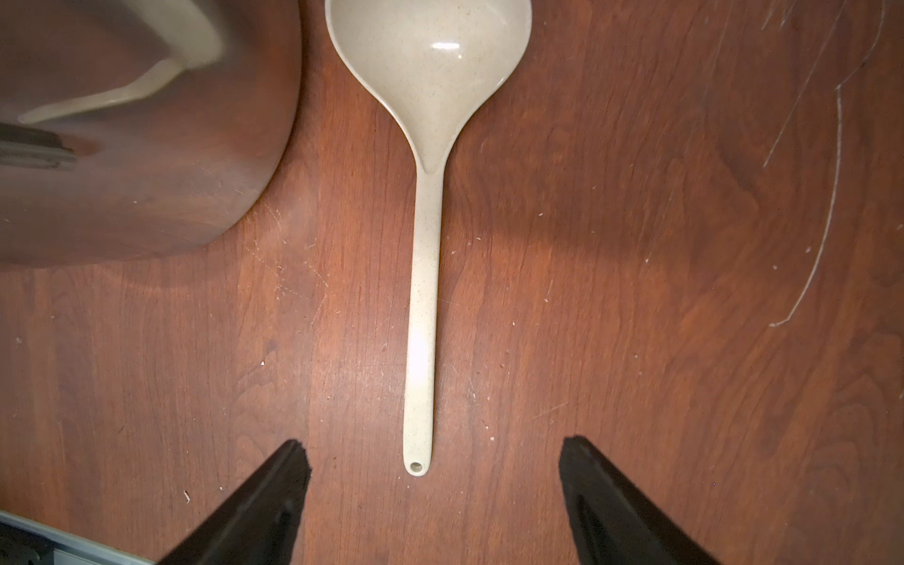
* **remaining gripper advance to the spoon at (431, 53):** 0.147 meters.
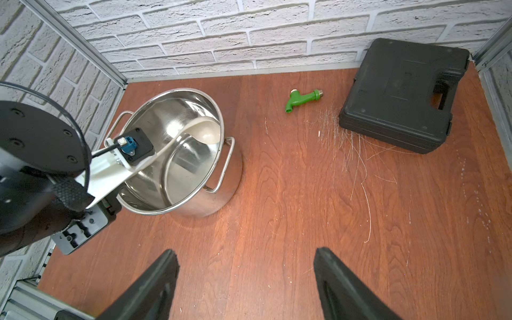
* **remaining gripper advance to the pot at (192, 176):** 0.373 meters.
